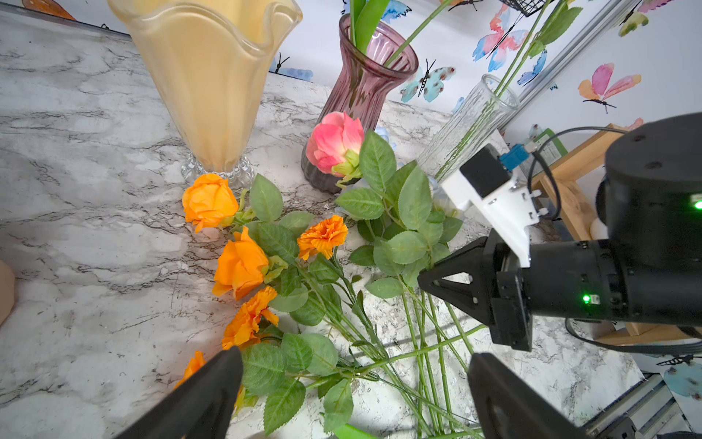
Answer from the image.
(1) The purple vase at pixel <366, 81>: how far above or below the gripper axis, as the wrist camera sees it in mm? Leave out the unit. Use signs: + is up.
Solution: +96
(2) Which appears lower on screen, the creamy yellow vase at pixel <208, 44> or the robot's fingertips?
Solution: the robot's fingertips
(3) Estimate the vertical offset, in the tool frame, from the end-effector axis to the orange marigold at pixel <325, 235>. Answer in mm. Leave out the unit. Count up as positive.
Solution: -53
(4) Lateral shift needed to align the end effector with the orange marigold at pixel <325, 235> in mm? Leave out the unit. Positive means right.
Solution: -33
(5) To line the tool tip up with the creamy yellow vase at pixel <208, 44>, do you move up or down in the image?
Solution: up
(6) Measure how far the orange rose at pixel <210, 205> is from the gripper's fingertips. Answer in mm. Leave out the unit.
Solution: 267
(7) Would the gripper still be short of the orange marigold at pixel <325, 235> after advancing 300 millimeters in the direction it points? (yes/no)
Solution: no
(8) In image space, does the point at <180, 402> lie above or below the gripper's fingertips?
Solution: below
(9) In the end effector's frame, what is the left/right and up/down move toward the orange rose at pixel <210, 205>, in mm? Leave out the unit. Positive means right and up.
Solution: -169, -24
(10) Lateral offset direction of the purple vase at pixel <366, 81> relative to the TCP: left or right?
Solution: right
